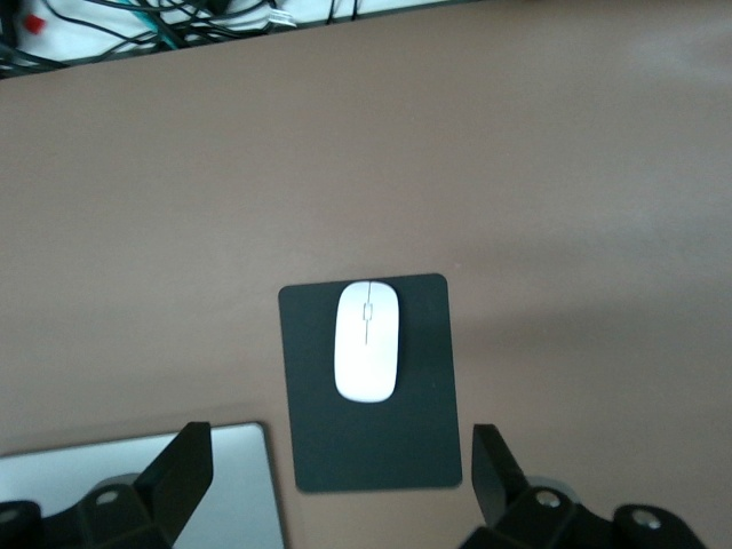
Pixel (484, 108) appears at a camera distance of 16.3in.
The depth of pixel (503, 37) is 16.2in.
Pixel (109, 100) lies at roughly 17.4in from the camera.
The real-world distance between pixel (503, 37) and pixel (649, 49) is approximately 5.2in.
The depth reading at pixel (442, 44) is 16.4in.
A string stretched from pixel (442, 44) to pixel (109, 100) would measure 13.1in.
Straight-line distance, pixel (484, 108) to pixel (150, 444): 18.1in.
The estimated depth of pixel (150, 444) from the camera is 17.2in.
